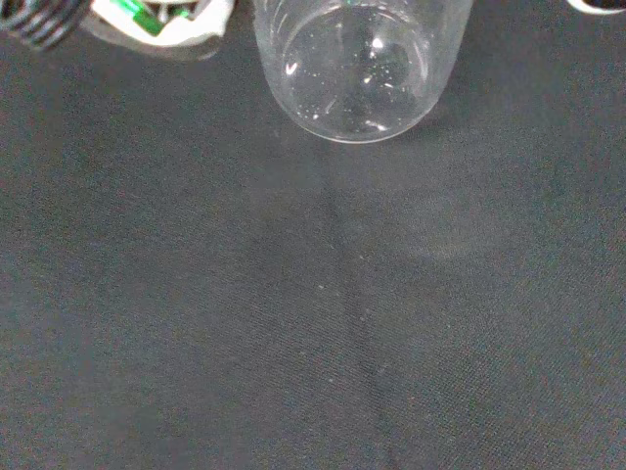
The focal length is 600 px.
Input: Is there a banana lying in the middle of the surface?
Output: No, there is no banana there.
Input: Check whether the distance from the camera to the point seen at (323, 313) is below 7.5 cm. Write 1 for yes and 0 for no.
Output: 0
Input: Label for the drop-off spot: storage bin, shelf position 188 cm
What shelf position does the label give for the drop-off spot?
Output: 188 cm
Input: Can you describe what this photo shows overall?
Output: A dark, textured surface fills most of the view, with a faint darker line running down it. Along the top edge are a clear see-through container, a white item with green parts, and some black coiled or ridged material. A bit of something white and curved also shows in the top right corner.
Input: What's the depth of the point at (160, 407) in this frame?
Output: The camera is 17.3 cm from the point at (160, 407).
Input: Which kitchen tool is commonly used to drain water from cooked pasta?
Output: A colander
